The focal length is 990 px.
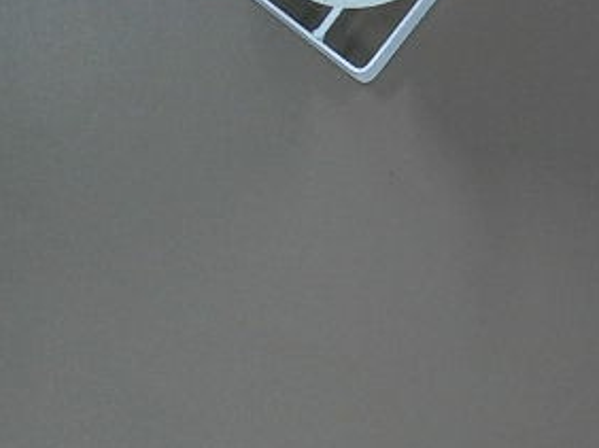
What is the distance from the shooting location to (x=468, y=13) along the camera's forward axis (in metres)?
0.411

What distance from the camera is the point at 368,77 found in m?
0.413

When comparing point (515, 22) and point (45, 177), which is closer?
point (515, 22)

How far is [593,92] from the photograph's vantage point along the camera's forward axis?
0.395m

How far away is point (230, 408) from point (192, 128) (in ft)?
0.390

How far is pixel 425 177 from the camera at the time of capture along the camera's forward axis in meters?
0.404

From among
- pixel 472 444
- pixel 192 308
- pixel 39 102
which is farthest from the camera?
pixel 39 102

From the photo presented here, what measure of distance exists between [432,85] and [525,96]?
3.8 cm

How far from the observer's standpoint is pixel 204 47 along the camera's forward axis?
1.420 ft

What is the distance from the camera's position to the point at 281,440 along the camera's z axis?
0.401 metres

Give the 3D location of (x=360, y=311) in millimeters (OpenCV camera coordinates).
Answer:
(25, 35, 402)

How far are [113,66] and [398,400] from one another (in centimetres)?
18.7

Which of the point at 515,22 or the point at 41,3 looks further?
the point at 41,3

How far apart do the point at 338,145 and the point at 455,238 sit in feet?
0.205

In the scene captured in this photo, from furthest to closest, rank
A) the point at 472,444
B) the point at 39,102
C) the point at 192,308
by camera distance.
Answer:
the point at 39,102 > the point at 192,308 > the point at 472,444

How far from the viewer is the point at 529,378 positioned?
0.383m

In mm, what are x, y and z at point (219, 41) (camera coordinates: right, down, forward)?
(-33, -76, 432)

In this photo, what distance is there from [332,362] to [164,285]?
7.8 centimetres

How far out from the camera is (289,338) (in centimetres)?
40.7

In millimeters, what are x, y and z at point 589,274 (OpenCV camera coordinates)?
(115, 20, 384)

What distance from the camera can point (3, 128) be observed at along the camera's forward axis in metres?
0.447

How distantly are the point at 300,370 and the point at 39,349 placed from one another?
0.113 meters
